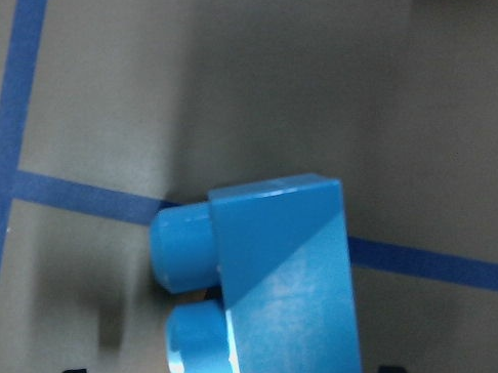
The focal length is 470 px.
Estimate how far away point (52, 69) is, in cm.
15.9
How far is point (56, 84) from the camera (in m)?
0.159
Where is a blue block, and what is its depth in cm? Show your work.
Location: (270, 240)
Opposite edges: (168, 329), (354, 309)
Size in pixels = sqrt((354 - 168)**2 + (329 - 309)**2) = 187 px
True size ~ 5.6 cm
Depth = focal length * true size / size in pixels = 470 * 5.6 / 187 = 14.1 cm
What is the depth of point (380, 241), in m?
0.169
